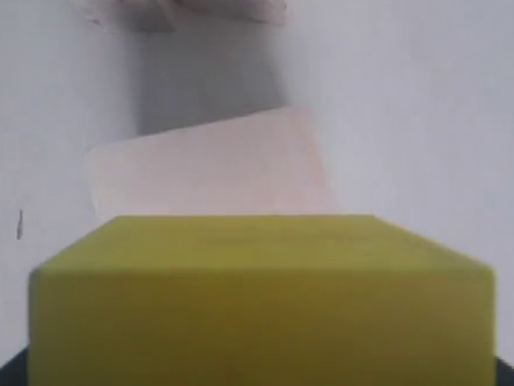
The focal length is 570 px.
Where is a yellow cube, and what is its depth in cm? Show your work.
Location: (211, 351)
Endpoints: (30, 351), (493, 351)
Span in the image = 493 − 30 = 463 px
True span ≈ 5.8 cm
Distance from the camera = focal length × true span ÷ span in the image = 570 × 5.8 ÷ 463 = 7.1 cm
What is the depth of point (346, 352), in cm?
7.1
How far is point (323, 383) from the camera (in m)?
0.070
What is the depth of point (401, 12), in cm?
27.5
